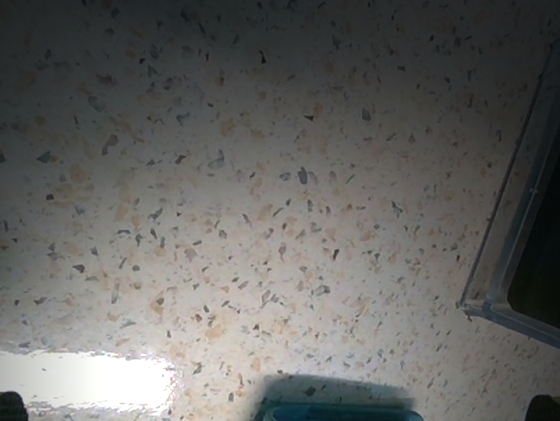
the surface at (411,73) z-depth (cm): 16
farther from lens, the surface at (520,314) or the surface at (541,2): surface at (520,314)
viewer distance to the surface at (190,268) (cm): 14
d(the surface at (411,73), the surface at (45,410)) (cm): 14
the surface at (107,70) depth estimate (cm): 11
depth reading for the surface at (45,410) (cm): 13
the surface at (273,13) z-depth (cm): 13
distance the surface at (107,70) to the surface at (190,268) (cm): 5
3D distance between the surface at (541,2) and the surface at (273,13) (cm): 11
